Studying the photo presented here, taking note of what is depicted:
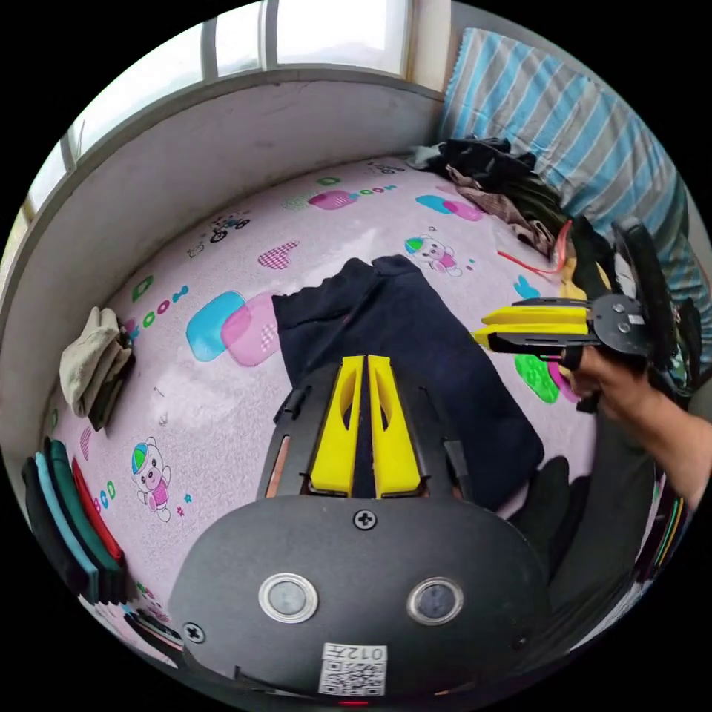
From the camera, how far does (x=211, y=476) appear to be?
0.252m

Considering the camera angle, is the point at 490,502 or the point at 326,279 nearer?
the point at 490,502

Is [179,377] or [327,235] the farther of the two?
[327,235]

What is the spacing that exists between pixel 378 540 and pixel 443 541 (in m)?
0.018

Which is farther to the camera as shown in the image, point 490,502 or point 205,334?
point 205,334

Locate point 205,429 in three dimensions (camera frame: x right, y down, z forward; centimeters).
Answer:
(-25.5, 11.3, 28.3)

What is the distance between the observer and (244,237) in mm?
480

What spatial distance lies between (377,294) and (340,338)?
0.314ft

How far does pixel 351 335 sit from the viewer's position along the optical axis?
30.7cm

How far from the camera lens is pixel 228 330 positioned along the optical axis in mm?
356

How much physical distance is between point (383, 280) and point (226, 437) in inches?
14.27

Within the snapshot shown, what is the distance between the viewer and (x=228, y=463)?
0.865 feet

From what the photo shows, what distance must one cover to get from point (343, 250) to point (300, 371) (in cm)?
31.5

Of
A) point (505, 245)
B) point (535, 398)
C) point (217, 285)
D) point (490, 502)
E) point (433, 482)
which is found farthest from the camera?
point (505, 245)

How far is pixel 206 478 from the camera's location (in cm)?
25.0

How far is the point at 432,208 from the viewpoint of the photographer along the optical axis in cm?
56.4

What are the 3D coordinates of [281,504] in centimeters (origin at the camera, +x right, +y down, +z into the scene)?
(-2.2, 4.2, 5.0)

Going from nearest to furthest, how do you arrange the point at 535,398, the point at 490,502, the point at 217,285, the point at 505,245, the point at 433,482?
the point at 433,482, the point at 490,502, the point at 535,398, the point at 217,285, the point at 505,245

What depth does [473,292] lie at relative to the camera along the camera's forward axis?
406mm

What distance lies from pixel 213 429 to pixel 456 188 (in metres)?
1.171

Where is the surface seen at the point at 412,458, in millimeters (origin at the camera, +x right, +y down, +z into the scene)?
(20, 36, 70)

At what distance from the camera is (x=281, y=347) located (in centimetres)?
32.4

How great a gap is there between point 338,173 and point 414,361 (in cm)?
91.2
